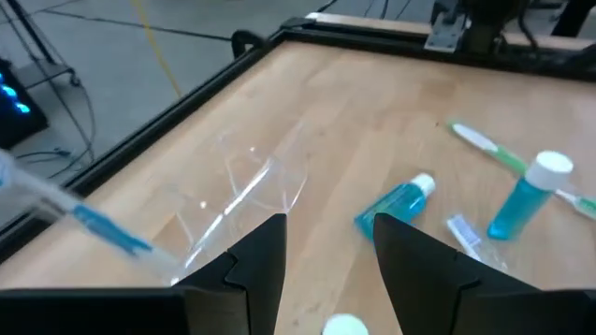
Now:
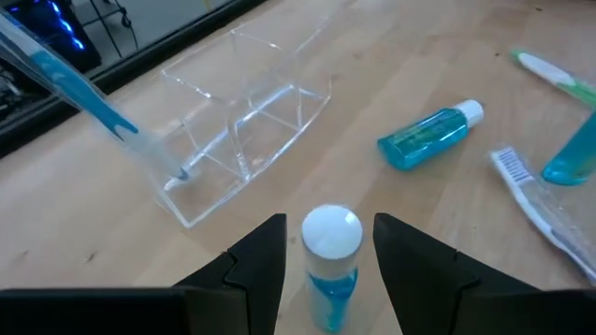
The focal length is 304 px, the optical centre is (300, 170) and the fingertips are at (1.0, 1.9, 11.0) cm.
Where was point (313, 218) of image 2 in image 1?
[332, 329]
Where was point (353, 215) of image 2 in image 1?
[358, 321]
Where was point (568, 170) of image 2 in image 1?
[507, 227]
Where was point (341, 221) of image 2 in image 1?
[354, 330]
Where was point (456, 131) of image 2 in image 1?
[416, 202]
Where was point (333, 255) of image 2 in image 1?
out of view
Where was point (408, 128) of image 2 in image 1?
[377, 204]
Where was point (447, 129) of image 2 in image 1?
[409, 202]
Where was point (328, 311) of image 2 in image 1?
out of view
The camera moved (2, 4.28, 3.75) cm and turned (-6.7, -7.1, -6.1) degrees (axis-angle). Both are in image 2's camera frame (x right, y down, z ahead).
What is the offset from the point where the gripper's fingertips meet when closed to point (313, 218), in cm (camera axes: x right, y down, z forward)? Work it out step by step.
Match in image 1: (332, 329)
Lens distortion: small
Corrected for the turn = (332, 329) rotated by (6.7, 7.1, 6.1) degrees = (353, 293)
Parallax in y = 293 − 218 = 75 px
Pixels from centre = 293 − 170 = 123 px
Depth = (focal length × move down − pixels from centre × move ahead) / parallax = (304 × 4.28 − 123 × 3.75) / 75 = (1301.12 − 461.25) / 75 = 839.87 / 75 = 11.2 cm
Right of the camera = (x − centre x) × depth / focal length = (313 − 300) × 11.2 / 304 = 0.5 cm
Down from the camera = (y − centre y) × depth / focal length = (218 − 170) × 11.2 / 304 = 1.8 cm
Offset = (right, down, depth) − fingertips = (0.5, 1.8, 11.2) − (1.0, 1.9, 11.0) = (-0.5, -0.1, 0.2) cm
Between the fingers? yes
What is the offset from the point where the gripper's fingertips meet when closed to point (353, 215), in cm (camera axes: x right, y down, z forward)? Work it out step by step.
Match in image 1: (358, 321)
Lens distortion: small
Corrected for the turn = (358, 321) rotated by (6.7, 7.1, 6.1) degrees = (380, 289)
Parallax in y = 289 − 215 = 74 px
Pixels from centre = 289 − 170 = 119 px
Depth = (focal length × move down − pixels from centre × move ahead) / parallax = (304 × 4.28 − 119 × 3.75) / 74 = (1301.12 − 446.25) / 74 = 854.87 / 74 = 11.6 cm
Right of the camera = (x − centre x) × depth / focal length = (353 − 300) × 11.6 / 304 = 2.0 cm
Down from the camera = (y − centre y) × depth / focal length = (215 − 170) × 11.6 / 304 = 1.7 cm
Offset = (right, down, depth) − fingertips = (2.0, 1.7, 11.6) − (1.0, 1.9, 11.0) = (1.0, -0.2, 0.6) cm
Between the fingers? maybe
